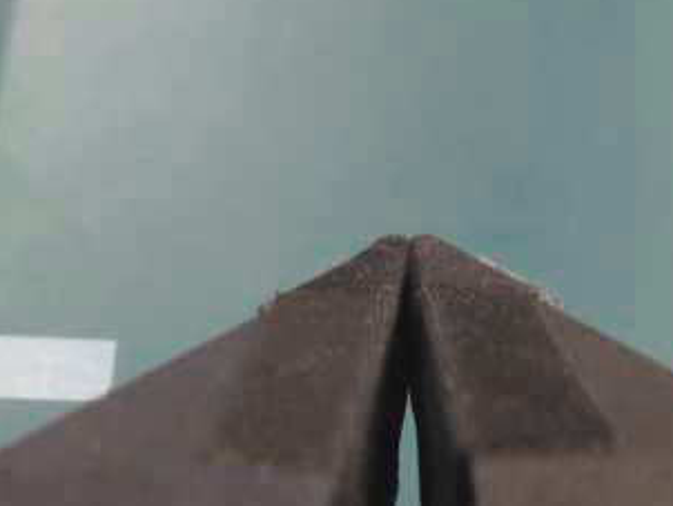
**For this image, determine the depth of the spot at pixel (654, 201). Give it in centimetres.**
About 36.3 cm.

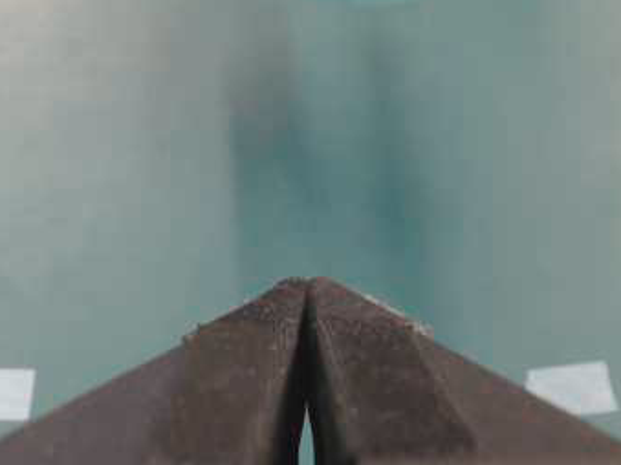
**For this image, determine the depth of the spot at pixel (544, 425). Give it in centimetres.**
About 9.5 cm.

